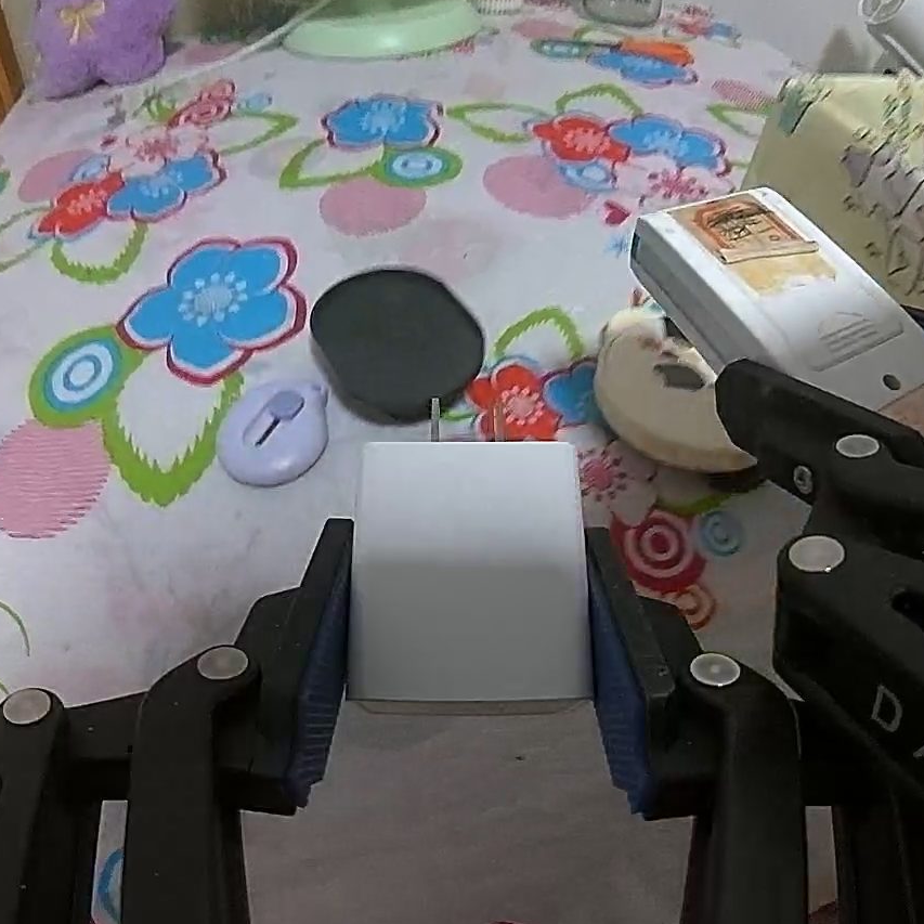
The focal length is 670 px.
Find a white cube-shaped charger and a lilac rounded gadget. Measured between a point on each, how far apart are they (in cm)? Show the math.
White cube-shaped charger: pixel (468, 546), depth ~ 10.3 cm
Lilac rounded gadget: pixel (276, 429), depth ~ 21.5 cm
Gap across the image ~ 6.3 cm
Depth gap = 21.5 - 10.3 = 11.2 cm
Total distance = sqrt(gap across the image**2 + depth gap**2) = sqrt(6.3**2 + 11.2**2) = 12.9 cm
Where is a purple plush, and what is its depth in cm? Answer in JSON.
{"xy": [107, 8], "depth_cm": 43.1}
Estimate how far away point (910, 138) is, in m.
0.254
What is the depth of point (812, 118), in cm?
20.3
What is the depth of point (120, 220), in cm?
32.6
